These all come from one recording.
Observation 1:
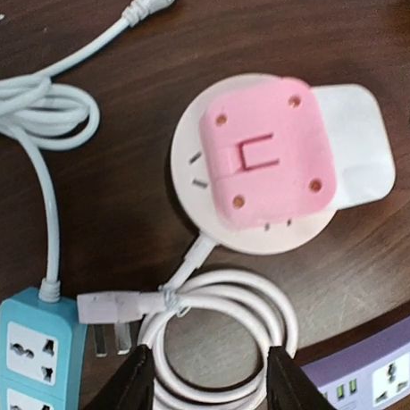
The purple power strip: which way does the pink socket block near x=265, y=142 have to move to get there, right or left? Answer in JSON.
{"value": "right"}
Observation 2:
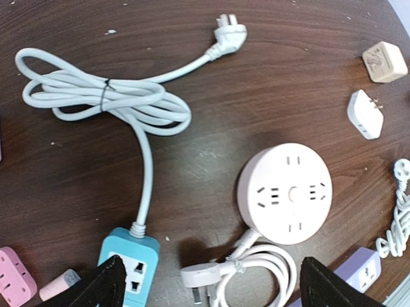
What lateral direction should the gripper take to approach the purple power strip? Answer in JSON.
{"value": "right"}
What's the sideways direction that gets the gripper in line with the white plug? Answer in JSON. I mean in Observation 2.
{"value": "right"}
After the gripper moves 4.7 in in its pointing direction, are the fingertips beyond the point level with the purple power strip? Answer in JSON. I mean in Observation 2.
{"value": true}
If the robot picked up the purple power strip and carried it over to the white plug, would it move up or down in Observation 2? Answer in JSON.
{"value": "up"}
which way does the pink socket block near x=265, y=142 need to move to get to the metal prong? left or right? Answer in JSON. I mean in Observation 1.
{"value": "left"}
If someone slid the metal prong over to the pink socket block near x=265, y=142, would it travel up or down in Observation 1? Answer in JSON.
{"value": "up"}
